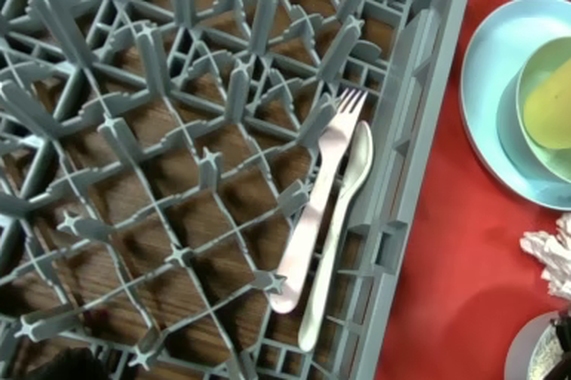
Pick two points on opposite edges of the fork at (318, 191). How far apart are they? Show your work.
Real span ≈ 16.7 cm
Endpoints: (278, 312), (352, 90)
Span in the image = √((352 - 278)² + (312 - 90)²) = 234 px
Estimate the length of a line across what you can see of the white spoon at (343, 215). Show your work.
Real span ≈ 15.9 cm
Endpoints: (306, 351), (368, 128)
Span in the image = √((368 - 306)² + (351 - 128)²) = 231 px
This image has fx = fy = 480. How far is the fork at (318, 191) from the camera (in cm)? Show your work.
Distance from the camera = focal length × real span / span in the image = 480 × 16.7 / 234 = 34.3 cm
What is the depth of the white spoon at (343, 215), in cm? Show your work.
Distance from the camera = focal length × real span / span in the image = 480 × 15.9 / 231 = 33.0 cm
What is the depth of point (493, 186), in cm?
39.2
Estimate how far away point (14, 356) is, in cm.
29.2
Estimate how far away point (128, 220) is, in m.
0.31
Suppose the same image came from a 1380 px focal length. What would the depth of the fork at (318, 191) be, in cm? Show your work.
Distance from the camera = focal length × real span / span in the image = 1380 × 16.7 / 234 = 98.5 cm
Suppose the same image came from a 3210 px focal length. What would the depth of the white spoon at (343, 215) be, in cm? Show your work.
Distance from the camera = focal length × real span / span in the image = 3210 × 15.9 / 231 = 220.9 cm
